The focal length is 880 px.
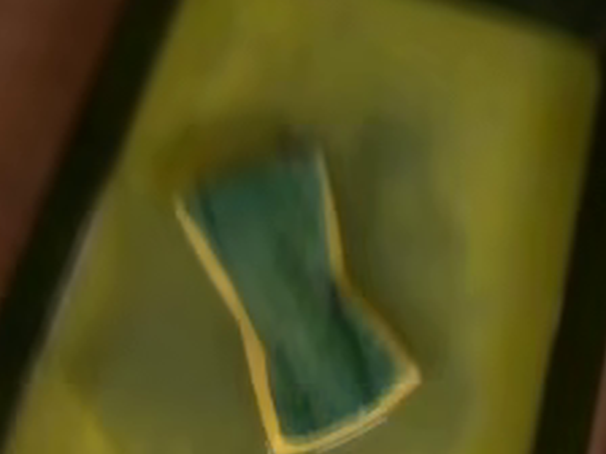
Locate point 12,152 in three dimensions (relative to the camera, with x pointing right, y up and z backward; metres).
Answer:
(-0.102, 0.027, -0.334)

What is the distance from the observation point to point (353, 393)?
0.947 ft

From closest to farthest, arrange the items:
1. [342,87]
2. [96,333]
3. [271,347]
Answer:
[271,347]
[96,333]
[342,87]

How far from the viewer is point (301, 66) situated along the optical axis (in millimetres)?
344

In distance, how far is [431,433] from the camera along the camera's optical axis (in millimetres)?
311

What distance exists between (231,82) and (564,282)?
14.8 centimetres

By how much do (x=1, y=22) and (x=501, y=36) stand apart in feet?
0.631

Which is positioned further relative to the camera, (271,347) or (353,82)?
(353,82)

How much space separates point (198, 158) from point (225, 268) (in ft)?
0.173

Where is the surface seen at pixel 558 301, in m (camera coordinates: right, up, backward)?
(0.097, -0.028, -0.323)

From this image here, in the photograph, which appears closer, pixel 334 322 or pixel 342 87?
pixel 334 322

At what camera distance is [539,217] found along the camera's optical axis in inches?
13.05

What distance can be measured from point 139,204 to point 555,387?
0.164m

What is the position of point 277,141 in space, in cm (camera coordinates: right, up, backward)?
(-0.8, 3.2, -33.6)

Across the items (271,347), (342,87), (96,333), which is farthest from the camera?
(342,87)

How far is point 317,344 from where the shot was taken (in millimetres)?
291

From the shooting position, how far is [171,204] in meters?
0.329

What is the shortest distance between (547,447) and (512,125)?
0.124 m

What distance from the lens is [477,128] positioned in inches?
13.38

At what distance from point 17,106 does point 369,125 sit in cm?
12.8

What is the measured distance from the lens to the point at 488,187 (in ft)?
1.095

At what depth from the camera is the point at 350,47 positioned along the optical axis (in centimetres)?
34.7
